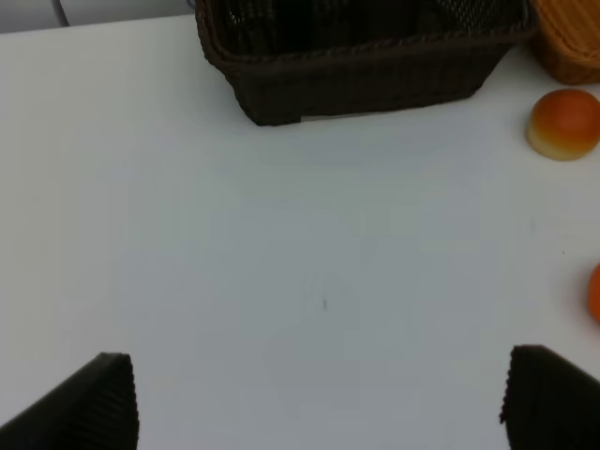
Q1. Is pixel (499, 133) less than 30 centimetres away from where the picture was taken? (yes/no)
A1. No.

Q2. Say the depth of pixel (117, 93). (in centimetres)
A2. 57.2

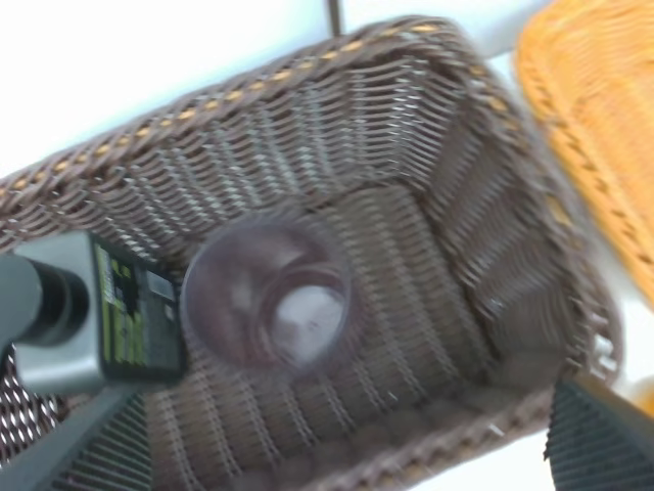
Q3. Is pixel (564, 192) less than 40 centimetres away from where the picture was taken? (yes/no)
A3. Yes.

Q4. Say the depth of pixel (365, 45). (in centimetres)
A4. 27.6

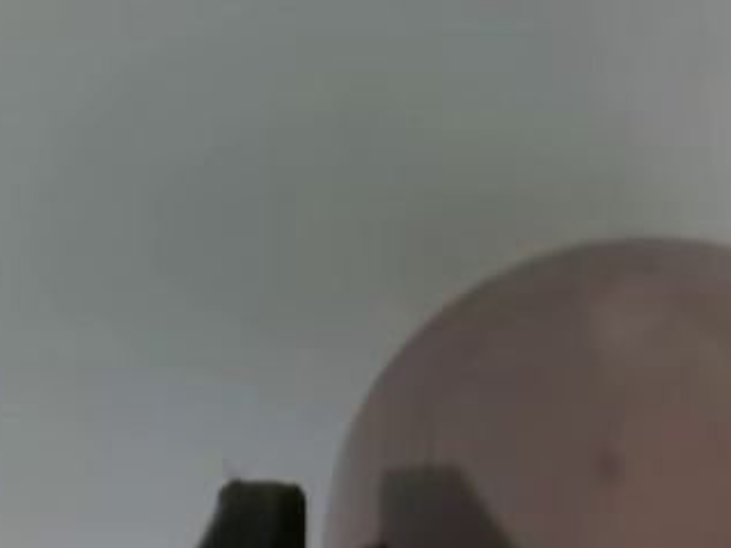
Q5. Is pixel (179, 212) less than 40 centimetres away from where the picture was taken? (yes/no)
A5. Yes.

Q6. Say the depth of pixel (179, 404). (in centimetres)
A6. 19.0

